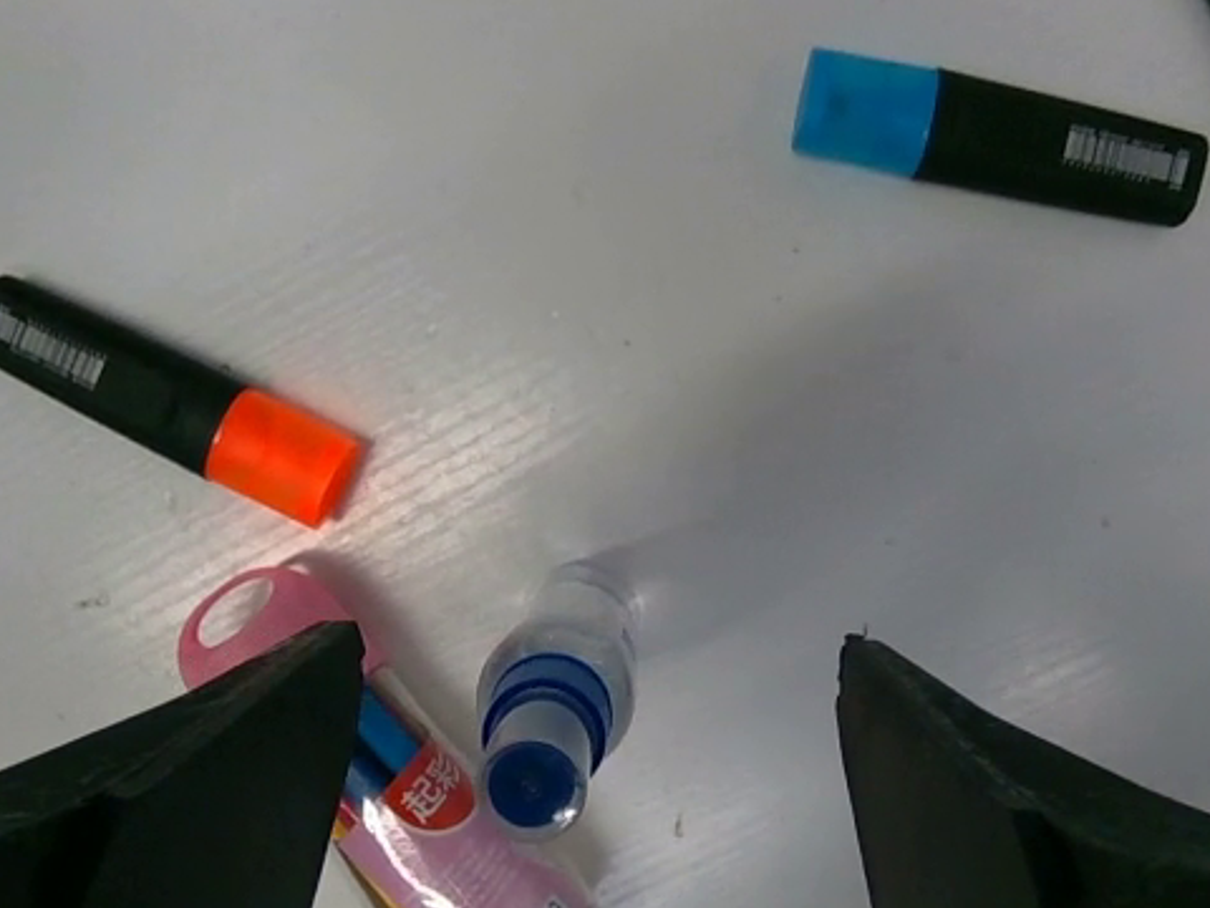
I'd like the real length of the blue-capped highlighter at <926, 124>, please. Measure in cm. Around 10.4 cm long.
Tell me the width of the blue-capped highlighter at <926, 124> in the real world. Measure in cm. 2.6 cm
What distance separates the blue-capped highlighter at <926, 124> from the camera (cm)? Roughly 24.5 cm.
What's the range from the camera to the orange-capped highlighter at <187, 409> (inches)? 10.0 in.
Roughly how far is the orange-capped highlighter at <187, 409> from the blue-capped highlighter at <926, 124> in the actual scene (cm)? The distance is about 20.1 cm.
